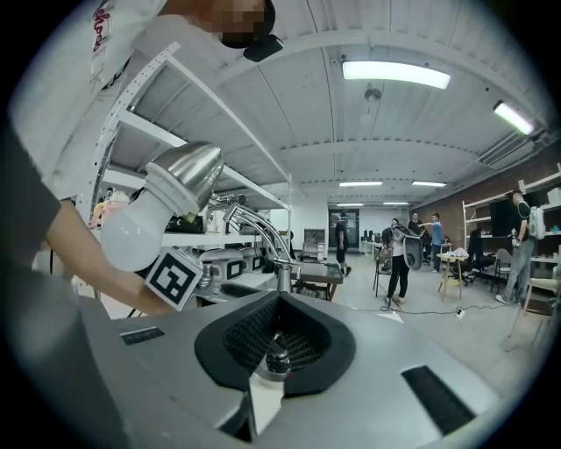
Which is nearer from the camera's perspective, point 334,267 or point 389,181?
point 334,267

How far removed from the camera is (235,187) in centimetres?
103.6

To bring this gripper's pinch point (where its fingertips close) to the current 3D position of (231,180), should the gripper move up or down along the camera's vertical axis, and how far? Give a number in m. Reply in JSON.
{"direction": "up", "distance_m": 0.363}

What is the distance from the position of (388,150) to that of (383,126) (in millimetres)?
633

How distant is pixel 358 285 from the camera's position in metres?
2.30

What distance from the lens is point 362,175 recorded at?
134.80 inches

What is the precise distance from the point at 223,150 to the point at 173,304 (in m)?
1.33

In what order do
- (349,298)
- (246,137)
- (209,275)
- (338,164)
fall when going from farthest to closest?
(338,164), (349,298), (246,137), (209,275)

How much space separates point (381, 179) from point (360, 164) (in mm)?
1303

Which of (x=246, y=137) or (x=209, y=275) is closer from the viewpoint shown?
(x=209, y=275)

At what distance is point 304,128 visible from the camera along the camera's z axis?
6.381 ft

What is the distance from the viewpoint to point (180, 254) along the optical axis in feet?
0.49

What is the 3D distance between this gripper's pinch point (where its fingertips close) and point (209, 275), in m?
0.15

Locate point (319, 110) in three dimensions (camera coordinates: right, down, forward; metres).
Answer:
(0.555, -1.652, 1.520)

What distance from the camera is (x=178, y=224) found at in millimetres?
705

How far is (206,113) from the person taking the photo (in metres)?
0.65

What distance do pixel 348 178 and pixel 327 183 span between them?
0.70 metres

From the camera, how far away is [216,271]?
0.91 m

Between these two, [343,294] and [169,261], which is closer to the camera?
[169,261]

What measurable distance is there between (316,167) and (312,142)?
3.442 feet

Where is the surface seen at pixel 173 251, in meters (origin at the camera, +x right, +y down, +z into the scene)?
(-0.140, 0.036, 0.143)

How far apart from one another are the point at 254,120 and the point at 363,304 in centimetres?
330.8

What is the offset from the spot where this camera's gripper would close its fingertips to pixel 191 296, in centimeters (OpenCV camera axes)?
(-10.7, 4.0, 2.9)

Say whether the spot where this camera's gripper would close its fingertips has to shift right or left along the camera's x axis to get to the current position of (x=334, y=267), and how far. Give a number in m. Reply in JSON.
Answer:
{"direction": "right", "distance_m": 0.664}

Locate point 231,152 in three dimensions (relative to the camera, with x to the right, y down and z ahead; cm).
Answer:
(-47.7, -69.3, 113.8)

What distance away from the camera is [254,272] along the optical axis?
1.31m

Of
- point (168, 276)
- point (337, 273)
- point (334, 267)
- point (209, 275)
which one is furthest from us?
point (334, 267)
